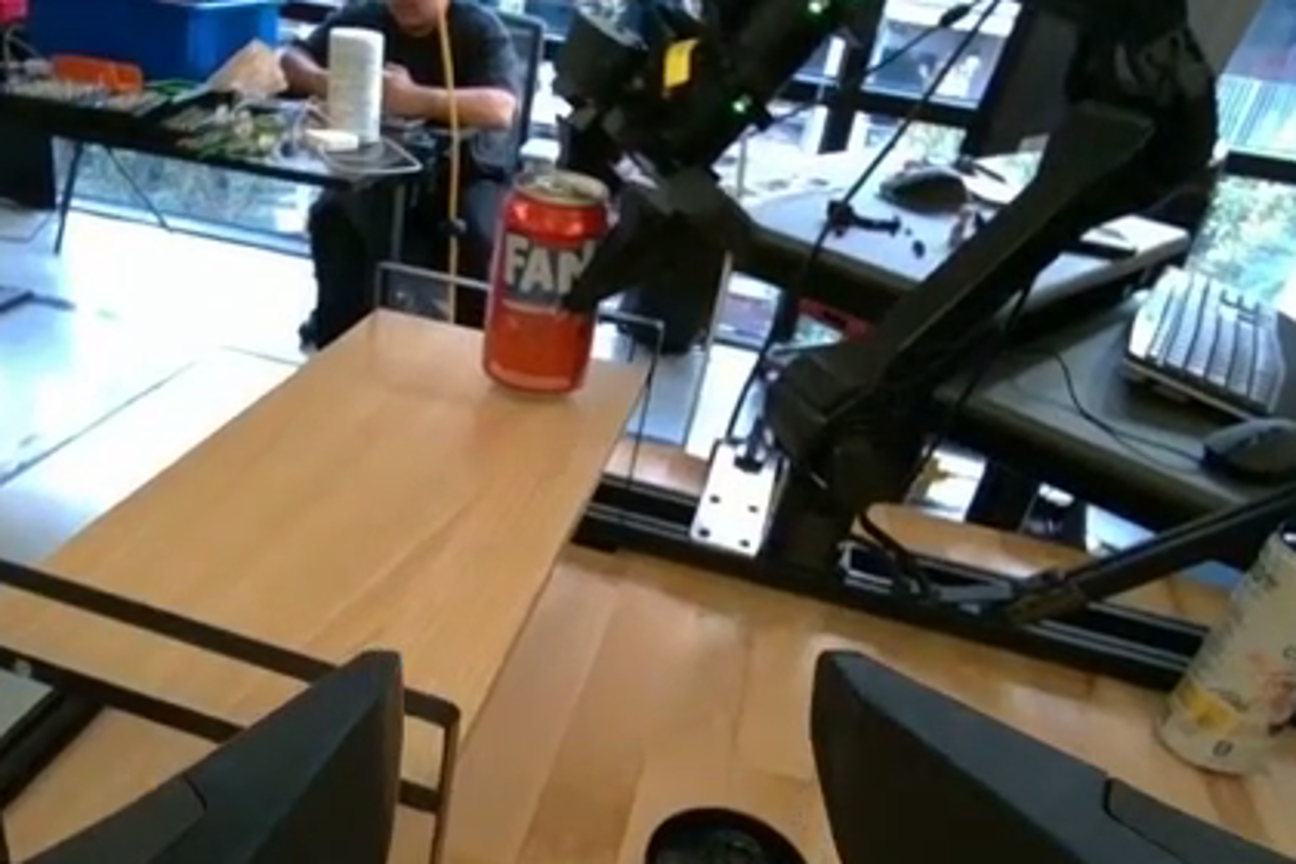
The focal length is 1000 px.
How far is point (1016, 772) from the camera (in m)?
0.07
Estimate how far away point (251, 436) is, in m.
0.52
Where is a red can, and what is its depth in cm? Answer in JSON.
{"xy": [553, 211], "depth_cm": 54.6}
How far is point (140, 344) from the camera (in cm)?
296.0
